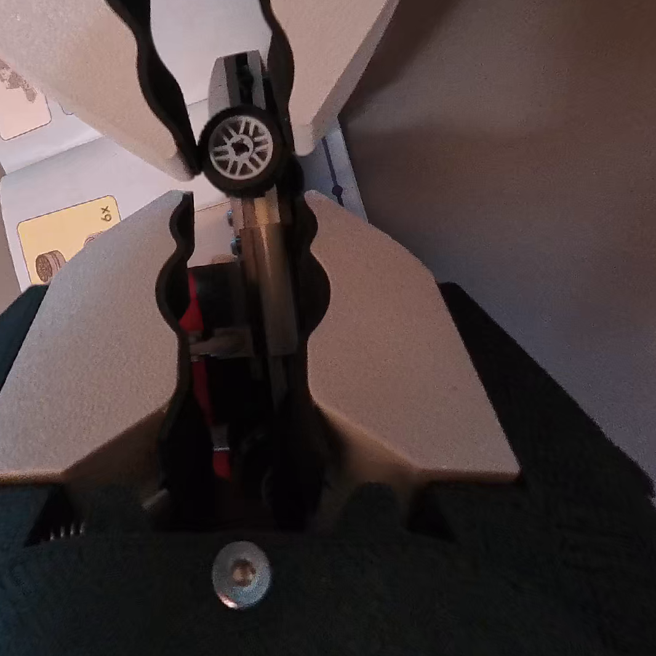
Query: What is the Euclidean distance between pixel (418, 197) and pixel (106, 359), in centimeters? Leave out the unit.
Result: 10.9
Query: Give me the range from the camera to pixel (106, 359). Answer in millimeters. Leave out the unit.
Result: 76
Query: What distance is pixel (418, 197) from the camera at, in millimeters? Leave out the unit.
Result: 153
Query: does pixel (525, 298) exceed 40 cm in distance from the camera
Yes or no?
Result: No
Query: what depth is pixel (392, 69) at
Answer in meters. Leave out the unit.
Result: 0.147
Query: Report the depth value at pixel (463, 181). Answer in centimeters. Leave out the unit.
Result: 15.1
